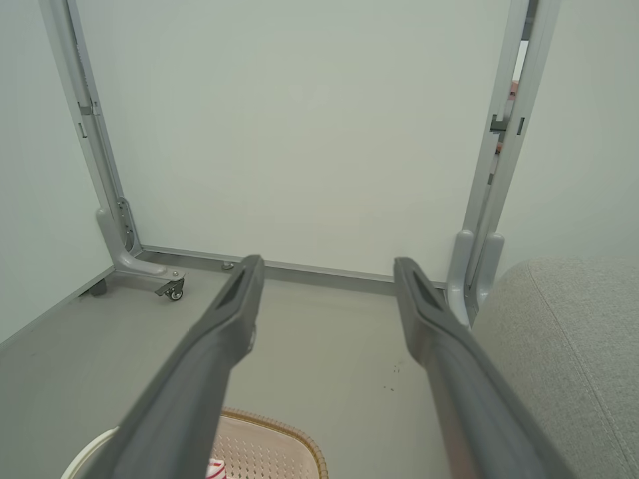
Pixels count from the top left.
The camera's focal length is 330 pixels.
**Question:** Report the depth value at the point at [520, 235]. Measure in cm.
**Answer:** roughly 76.0 cm

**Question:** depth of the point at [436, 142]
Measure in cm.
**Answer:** roughly 71.4 cm

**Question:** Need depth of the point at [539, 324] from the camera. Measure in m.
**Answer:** roughly 0.386 m

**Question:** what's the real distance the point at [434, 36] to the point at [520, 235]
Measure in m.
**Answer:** roughly 0.476 m

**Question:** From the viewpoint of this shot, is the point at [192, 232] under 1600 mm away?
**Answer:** yes

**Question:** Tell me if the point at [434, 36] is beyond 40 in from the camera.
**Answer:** no

